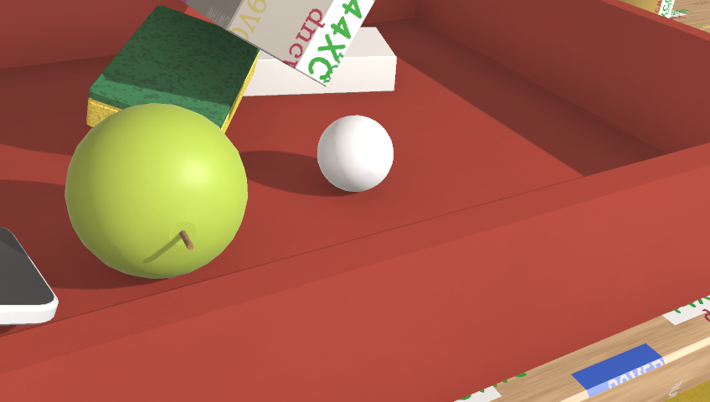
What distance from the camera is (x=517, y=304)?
0.24 m

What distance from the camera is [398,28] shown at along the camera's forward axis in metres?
0.60

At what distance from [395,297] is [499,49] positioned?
1.232 ft

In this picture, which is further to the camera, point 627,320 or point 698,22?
point 698,22

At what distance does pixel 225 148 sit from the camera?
0.28m

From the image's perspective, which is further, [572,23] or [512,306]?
[572,23]

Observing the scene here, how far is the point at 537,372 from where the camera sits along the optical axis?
26.3cm

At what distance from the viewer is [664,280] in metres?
0.28

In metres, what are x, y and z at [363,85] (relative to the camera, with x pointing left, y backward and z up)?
(-0.006, -0.474, 0.080)

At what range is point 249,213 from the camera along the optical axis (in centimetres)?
34.2

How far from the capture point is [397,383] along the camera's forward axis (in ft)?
0.74

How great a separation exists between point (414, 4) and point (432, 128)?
230 millimetres

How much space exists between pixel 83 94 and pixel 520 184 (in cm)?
28.7

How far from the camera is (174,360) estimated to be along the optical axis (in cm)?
17.5

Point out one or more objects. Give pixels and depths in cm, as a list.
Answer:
- sponge (176,69): 38.2 cm

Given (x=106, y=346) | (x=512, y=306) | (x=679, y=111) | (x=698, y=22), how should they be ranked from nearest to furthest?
(x=106, y=346)
(x=512, y=306)
(x=679, y=111)
(x=698, y=22)

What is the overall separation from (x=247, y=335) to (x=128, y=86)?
21.9cm

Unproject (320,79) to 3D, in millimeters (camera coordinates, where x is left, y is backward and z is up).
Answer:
(18, -350, 62)
